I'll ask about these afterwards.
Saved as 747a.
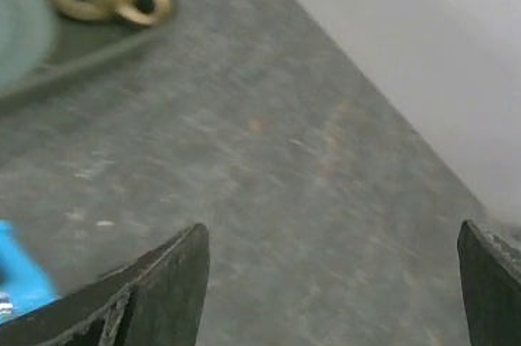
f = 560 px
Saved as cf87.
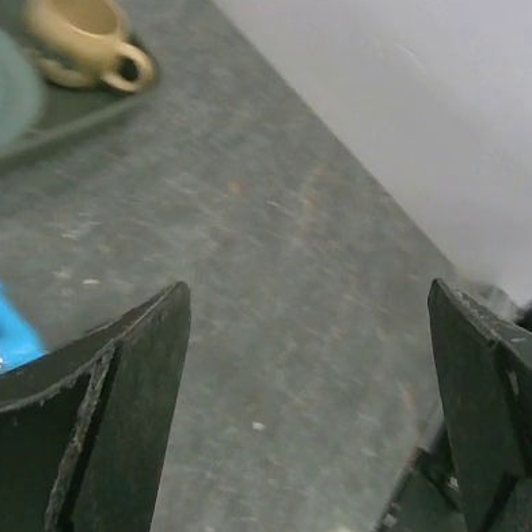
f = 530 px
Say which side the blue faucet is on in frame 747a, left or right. left
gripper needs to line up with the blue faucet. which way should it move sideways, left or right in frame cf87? left
